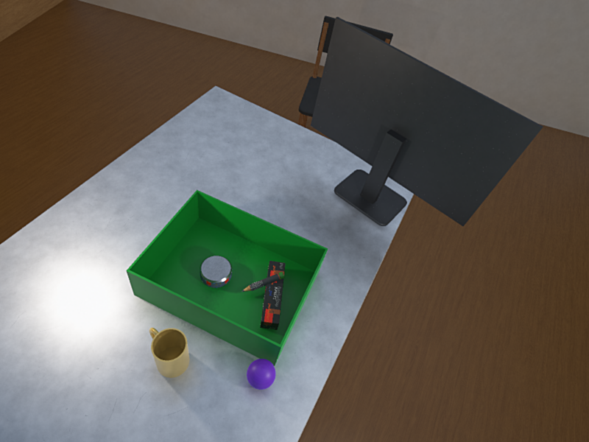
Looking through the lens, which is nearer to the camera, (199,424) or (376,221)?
(199,424)

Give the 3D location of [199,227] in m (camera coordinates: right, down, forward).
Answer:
(-0.282, 0.021, 1.167)

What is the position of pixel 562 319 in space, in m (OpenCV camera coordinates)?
(1.557, 0.570, 2.291)

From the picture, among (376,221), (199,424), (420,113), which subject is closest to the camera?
(199,424)

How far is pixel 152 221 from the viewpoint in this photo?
1158 millimetres

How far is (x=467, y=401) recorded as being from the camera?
6.238 feet

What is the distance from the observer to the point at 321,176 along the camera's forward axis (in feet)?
4.56

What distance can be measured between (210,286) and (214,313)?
0.17 m

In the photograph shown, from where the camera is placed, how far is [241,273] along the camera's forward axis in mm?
1094

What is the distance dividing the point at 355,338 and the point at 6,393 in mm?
1517

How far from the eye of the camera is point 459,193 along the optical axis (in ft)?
3.69

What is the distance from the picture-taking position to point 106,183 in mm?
1218

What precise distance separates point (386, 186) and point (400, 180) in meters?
0.16

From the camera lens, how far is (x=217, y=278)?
1.03 metres

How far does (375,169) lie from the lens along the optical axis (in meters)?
1.24

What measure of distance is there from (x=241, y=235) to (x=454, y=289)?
161.4 centimetres

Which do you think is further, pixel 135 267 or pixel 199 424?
pixel 135 267

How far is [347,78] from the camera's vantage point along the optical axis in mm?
1160

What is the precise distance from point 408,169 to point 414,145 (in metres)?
0.08

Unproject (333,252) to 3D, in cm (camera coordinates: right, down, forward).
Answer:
(11.9, 9.5, 119.3)

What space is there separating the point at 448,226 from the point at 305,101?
123.6 centimetres

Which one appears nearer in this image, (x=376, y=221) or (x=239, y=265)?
(x=239, y=265)

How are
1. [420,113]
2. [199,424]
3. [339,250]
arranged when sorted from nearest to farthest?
[199,424] < [420,113] < [339,250]
